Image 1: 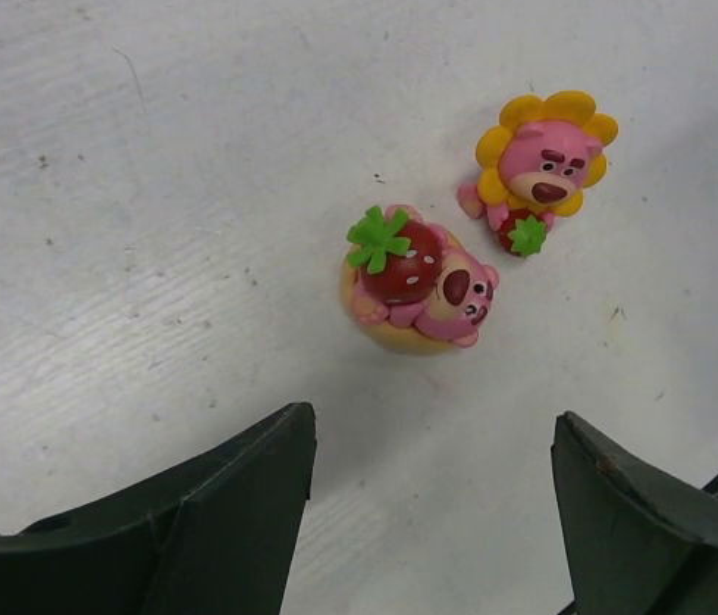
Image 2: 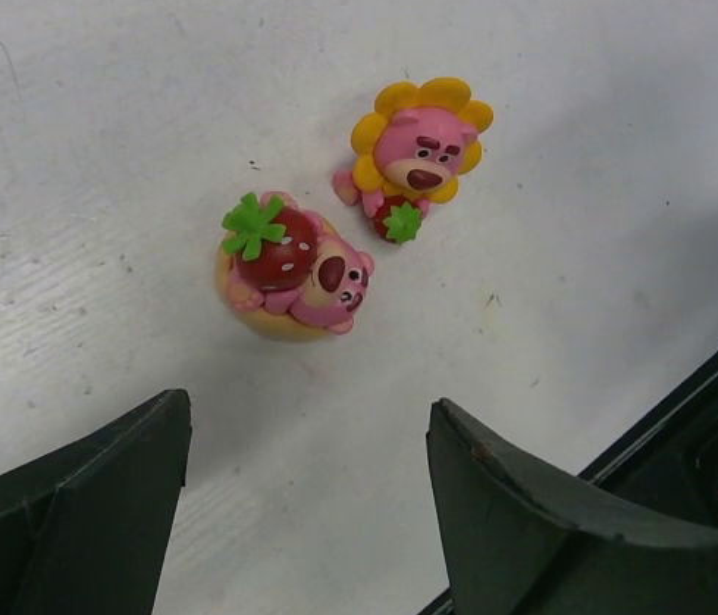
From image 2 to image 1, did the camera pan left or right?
Left.

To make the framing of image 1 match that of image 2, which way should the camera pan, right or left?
Right.

